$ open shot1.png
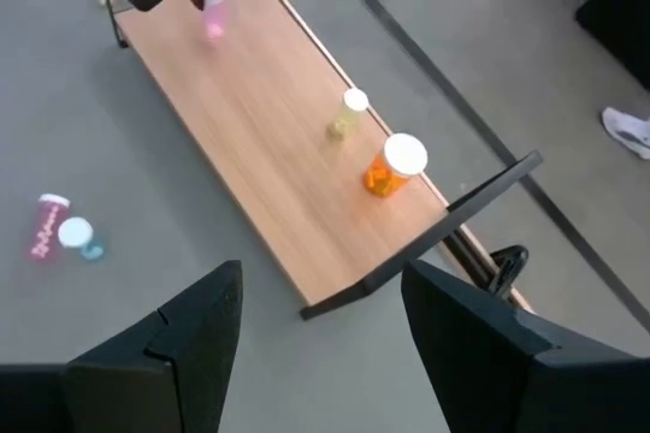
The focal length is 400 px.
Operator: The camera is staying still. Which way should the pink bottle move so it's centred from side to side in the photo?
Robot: Right.
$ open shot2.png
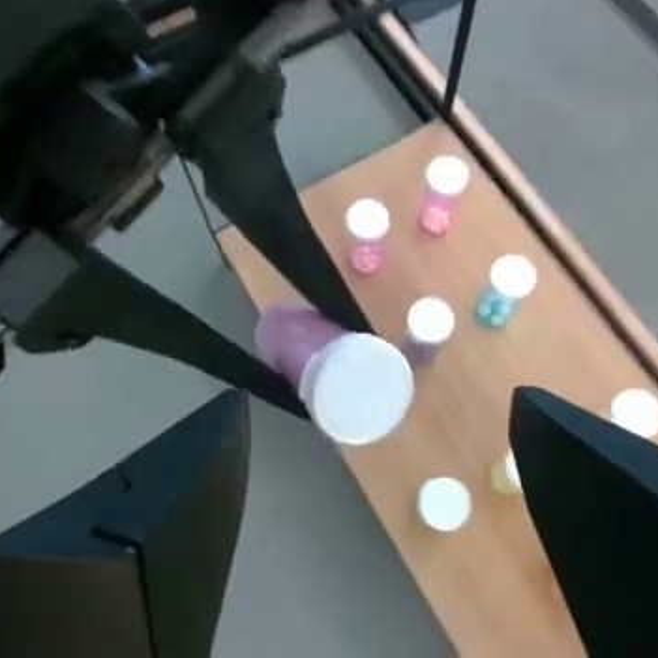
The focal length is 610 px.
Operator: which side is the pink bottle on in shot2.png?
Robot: Right.
